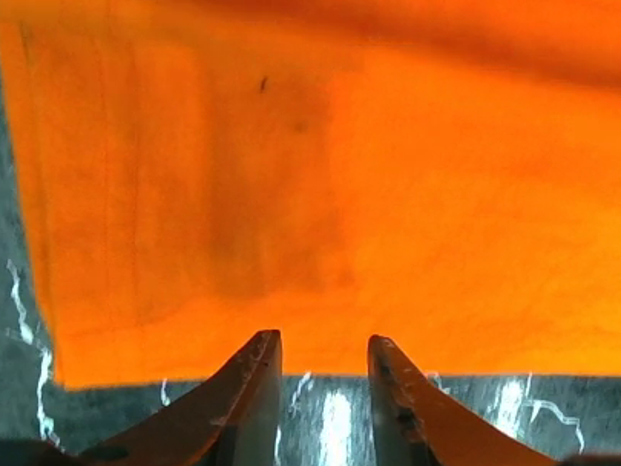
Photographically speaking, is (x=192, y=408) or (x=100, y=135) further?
(x=100, y=135)

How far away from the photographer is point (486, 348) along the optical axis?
0.604ft

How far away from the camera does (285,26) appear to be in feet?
0.443

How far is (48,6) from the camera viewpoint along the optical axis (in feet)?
0.421

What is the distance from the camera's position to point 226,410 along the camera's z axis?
9.2 centimetres

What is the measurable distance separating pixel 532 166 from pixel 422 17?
5.0 centimetres

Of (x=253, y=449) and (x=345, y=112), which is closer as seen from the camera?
(x=253, y=449)

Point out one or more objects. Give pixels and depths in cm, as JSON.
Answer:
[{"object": "orange cloth", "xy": [453, 173], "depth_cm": 15.6}]

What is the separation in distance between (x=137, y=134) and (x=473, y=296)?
103mm

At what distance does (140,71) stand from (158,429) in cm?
8.3

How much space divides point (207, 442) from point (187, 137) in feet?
0.274

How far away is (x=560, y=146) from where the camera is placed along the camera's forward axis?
0.510 feet

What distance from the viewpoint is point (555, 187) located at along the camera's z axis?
0.529 ft

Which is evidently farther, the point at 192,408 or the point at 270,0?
the point at 270,0

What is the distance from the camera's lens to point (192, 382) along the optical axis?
173mm

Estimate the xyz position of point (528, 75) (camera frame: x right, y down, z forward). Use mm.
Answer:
(53, -38, 146)

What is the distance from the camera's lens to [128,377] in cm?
17.3

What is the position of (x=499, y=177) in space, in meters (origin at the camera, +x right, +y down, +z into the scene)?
(0.050, -0.015, 0.158)
